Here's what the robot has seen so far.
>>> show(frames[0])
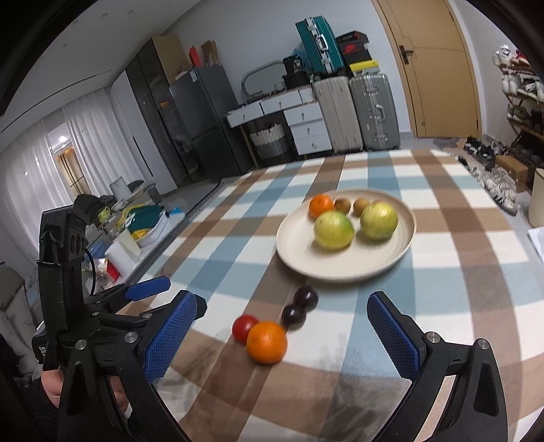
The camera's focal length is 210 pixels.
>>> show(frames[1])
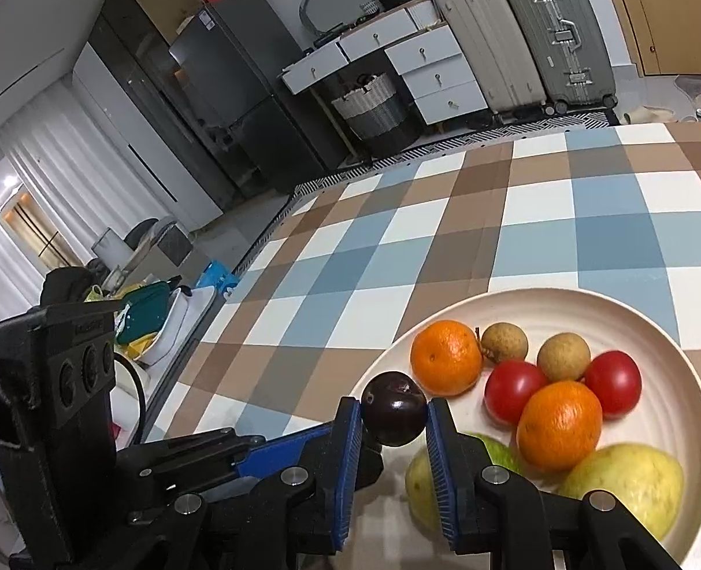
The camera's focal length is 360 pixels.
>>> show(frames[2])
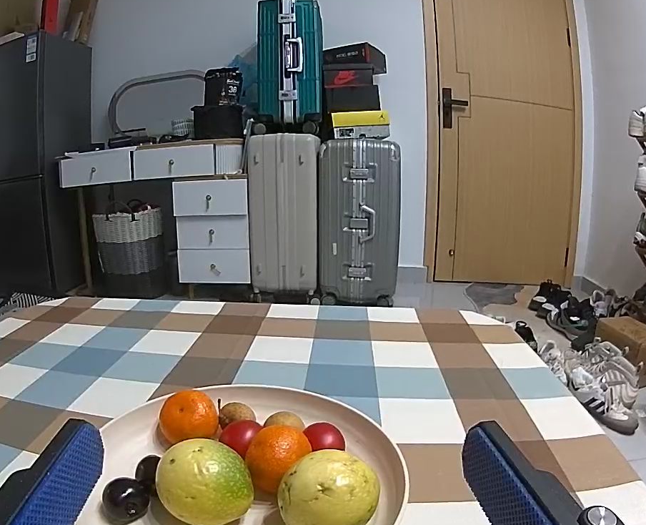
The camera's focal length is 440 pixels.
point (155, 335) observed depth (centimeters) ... 48.0
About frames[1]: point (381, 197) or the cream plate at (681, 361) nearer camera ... cream plate at (681, 361)
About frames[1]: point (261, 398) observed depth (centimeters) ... 29.7
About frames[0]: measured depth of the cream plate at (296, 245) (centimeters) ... 29.7
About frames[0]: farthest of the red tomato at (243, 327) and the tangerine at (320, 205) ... tangerine
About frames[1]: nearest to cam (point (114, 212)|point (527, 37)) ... point (527, 37)
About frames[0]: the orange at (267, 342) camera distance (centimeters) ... 16.1
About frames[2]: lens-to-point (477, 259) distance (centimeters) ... 263.7
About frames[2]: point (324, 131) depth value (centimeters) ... 204.3
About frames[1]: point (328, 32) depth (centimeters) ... 187.1
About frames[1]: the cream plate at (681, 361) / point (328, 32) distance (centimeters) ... 245.4
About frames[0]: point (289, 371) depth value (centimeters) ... 16.4
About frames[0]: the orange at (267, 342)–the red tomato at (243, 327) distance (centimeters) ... 4.0
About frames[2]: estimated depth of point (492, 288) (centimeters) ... 252.3
